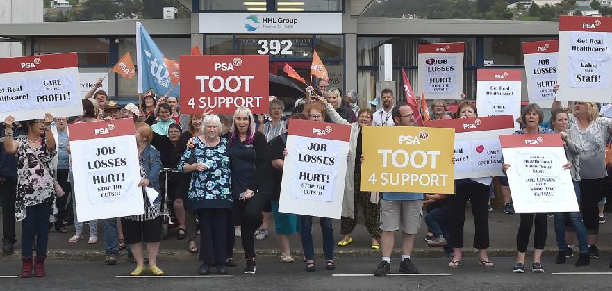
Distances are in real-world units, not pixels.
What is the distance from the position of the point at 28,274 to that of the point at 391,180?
4.06 m

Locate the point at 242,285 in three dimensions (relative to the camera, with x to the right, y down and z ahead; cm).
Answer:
(-65, 143, 872)

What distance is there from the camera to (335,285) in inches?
341

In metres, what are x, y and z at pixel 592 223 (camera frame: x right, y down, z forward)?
(3.43, 0.94, 10.21)

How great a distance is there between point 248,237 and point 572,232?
3988mm

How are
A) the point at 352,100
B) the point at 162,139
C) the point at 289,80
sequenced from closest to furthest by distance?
the point at 162,139, the point at 352,100, the point at 289,80

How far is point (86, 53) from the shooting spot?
23.0 m

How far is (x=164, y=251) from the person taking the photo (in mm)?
10718

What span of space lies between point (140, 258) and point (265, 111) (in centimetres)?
272

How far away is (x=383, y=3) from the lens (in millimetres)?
76433

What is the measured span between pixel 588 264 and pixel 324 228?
310 cm

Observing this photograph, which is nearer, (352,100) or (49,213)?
(49,213)

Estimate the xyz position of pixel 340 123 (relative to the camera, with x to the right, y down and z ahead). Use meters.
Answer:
(0.41, -0.26, 10.03)

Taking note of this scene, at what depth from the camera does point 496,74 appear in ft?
48.0

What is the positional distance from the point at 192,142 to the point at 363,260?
268 centimetres

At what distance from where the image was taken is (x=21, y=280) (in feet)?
29.8

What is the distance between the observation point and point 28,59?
9772 mm

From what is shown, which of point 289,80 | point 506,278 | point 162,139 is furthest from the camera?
point 289,80

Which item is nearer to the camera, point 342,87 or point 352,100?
point 352,100

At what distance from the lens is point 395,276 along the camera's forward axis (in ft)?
30.1

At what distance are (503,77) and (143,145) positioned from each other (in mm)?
7274

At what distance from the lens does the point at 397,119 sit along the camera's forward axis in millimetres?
9440
